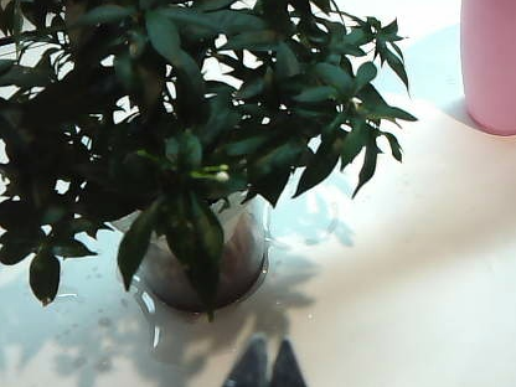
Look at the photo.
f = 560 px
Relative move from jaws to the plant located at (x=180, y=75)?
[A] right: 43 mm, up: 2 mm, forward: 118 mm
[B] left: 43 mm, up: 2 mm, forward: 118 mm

[B]

